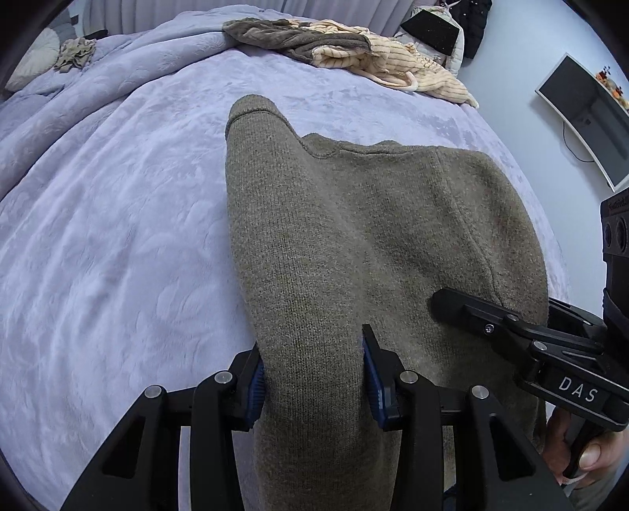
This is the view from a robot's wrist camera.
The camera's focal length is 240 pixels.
Q1. nearer the camera? the surface at (367, 206) or the surface at (462, 339)
Reply in plain English.
A1. Comparing how far the surface at (367, 206) and the surface at (462, 339) are from the camera, the nearer is the surface at (462, 339).

Q2. Kindly provide the distance between the surface at (197, 372) and the surface at (367, 206). [cm] Reply in plain English.
A2. A straight line from the surface at (197, 372) to the surface at (367, 206) would be 17.5cm long.

Q3. Please report the distance between the lens and the surface at (197, 372). [cm] Reply in plain English.
A3. The camera is separated from the surface at (197, 372) by 15.4cm.

